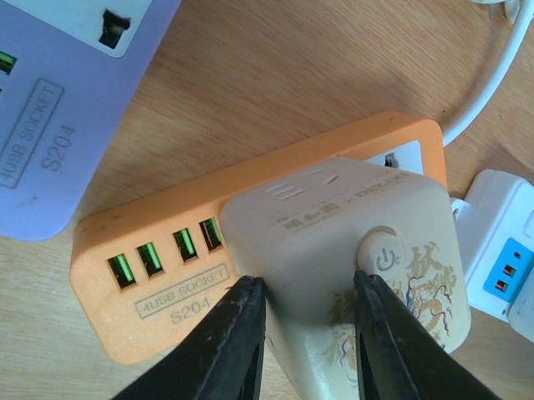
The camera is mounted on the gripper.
how far do I still have to push forward to be even with the orange USB power strip at (143, 277)
Tell me briefly.
About 2.8 cm.
Is the separation between the purple socket strip at (74, 54) and the tool tip below 18 cm?
yep
Which direction, up or down in its own view, must the hand go to point right at the cream cube adapter at (330, 233)? Answer in a sentence.
Shift up.
Right or left: which way to slide the gripper toward the orange USB power strip at (143, 277)? Tell me briefly.
Left, judging by the image.
